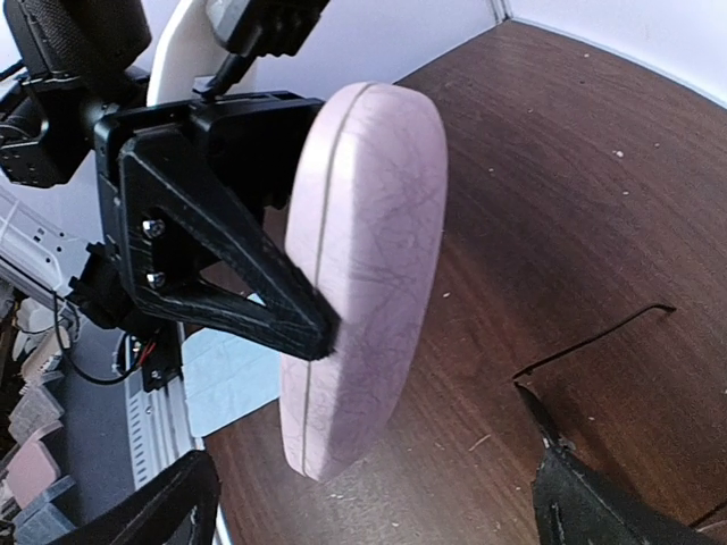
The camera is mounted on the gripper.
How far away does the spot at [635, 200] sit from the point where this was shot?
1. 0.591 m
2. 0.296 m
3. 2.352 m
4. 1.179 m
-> 2
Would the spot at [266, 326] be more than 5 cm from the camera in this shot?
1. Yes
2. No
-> 1
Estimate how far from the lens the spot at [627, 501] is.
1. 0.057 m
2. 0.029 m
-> 1
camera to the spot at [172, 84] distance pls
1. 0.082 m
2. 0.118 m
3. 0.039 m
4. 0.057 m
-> 2
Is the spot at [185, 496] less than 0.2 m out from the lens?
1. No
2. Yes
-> 2
